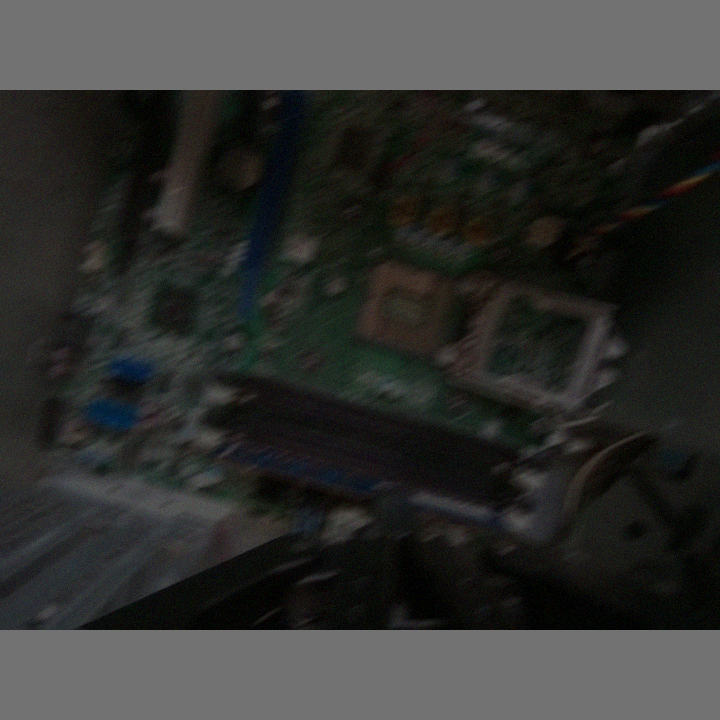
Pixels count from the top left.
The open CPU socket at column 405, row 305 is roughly 40 millimetres across.
